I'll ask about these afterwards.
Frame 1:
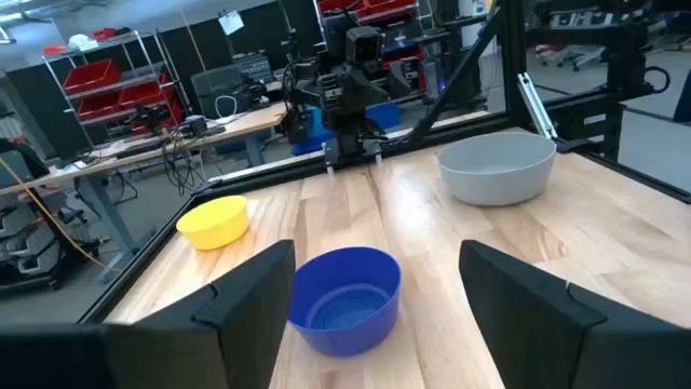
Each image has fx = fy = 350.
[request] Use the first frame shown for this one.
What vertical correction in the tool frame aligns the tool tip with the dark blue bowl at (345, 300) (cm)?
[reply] down 17.7
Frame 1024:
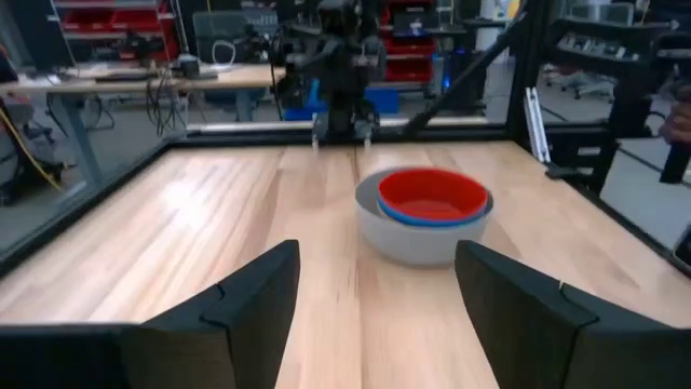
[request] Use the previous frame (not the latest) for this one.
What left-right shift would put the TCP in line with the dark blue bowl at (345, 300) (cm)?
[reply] left 1.4
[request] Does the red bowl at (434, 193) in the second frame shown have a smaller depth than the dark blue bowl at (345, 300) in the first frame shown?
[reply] nope
